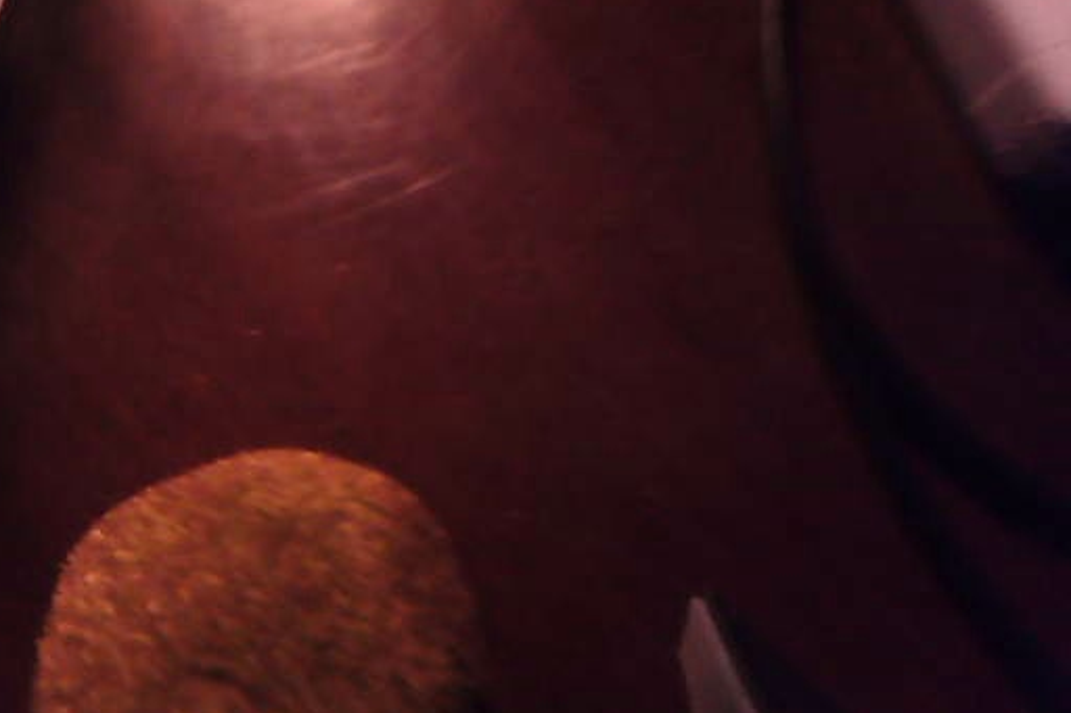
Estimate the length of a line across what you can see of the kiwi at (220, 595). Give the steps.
Actual size ≈ 5.2 cm
Endpoints: (53, 595), (469, 595)
Size in pixels = 469 − 53 = 416 px
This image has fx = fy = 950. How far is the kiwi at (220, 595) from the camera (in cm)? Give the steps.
Distance from the camera = focal length × actual size / size in pixels = 950 × 5.2 / 416 = 11.9 cm
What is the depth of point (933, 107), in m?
0.182
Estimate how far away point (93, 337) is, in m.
0.175
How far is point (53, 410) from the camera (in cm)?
17.1
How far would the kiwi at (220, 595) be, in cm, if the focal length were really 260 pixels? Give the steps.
Distance from the camera = focal length × actual size / size in pixels = 260 × 5.2 / 416 = 3.2 cm
